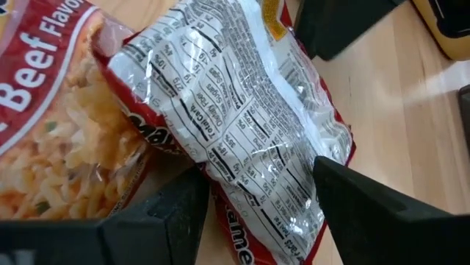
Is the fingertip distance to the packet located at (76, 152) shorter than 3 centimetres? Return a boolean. False
